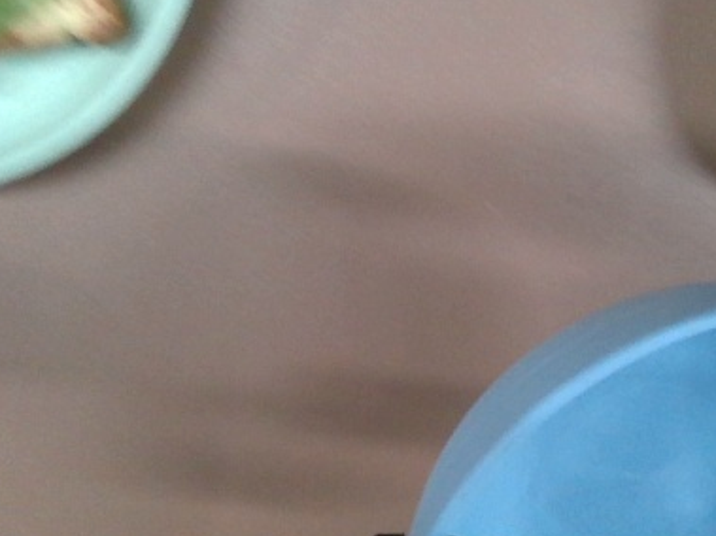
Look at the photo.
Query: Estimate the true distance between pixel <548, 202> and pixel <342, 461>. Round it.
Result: roughly 0.13 m
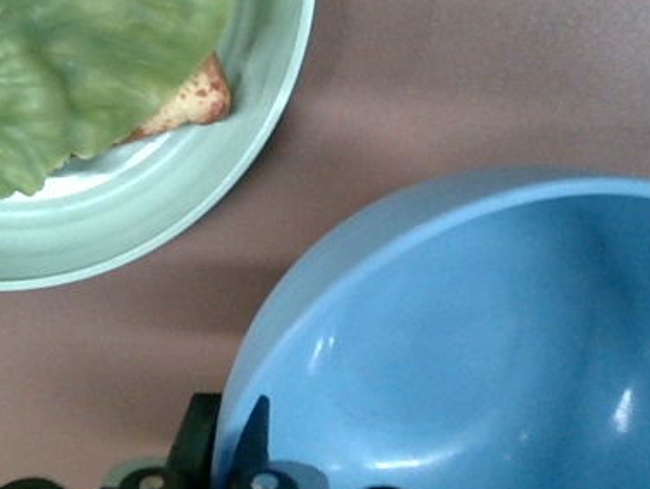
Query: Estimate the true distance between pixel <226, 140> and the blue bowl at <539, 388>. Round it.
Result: roughly 0.12 m
